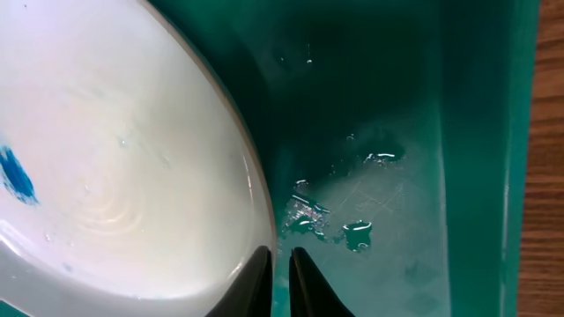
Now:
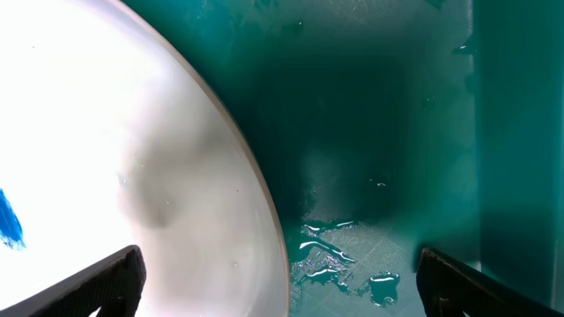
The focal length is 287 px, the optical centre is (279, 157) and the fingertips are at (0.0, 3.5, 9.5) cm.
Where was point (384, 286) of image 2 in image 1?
[358, 234]
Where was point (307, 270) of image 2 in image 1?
[286, 221]
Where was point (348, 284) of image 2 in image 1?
[325, 233]
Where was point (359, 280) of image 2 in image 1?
[334, 229]
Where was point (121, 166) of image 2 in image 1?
[119, 129]
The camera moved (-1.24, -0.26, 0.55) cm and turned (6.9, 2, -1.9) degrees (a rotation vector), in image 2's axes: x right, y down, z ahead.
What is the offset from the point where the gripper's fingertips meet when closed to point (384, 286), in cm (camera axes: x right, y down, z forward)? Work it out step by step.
In image 1: (358, 234)
Lens distortion: small
With the camera's turn undone = (358, 234) rotated by (-6.9, -2, 1.9) degrees = (347, 274)
Shift in x = 347 - 384 = -37 px
Pixels from centre = 347 - 279 = 68 px
Depth = (focal length * move right - pixels from centre * move ahead) / shift = (287 * (-1.24) - 68 * 0.55) / (-37) = (-355.88 - 37.4) / (-37) = -393.28 / (-37) = 10.6 cm
Right of the camera = (x - centre x) * depth / focal length = (384 - 279) * 10.6 / 287 = 3.9 cm
Down from the camera = (y - centre y) * depth / focal length = (286 - 157) * 10.6 / 287 = 4.8 cm
From the fingertips = (right, down, depth) - fingertips = (3.9, 4.8, 10.6) - (0.0, 3.5, 9.5) = (3.9, 1.3, 1.1) cm
If I closed now, would that point be between the fingertips? maybe
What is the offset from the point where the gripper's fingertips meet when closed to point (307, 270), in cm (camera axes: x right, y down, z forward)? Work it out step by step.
In image 1: (286, 221)
Lens distortion: small
With the camera's turn undone = (286, 221) rotated by (-6.9, -2, 1.9) degrees = (273, 258)
Shift in x = 273 - 307 = -34 px
Pixels from centre = 273 - 279 = -6 px
Depth = (focal length * move right - pixels from centre * move ahead) / shift = (287 * (-1.24) - (-6) * 0.55) / (-34) = (-355.88 - (-3.3)) / (-34) = -352.58 / (-34) = 10.4 cm
Right of the camera = (x - centre x) * depth / focal length = (307 - 279) * 10.4 / 287 = 1.0 cm
Down from the camera = (y - centre y) * depth / focal length = (270 - 157) * 10.4 / 287 = 4.1 cm
From the fingertips = (right, down, depth) - fingertips = (1.0, 4.1, 10.4) - (0.0, 3.5, 9.5) = (1.0, 0.6, 0.9) cm
If I closed now, would that point be between the fingertips? maybe
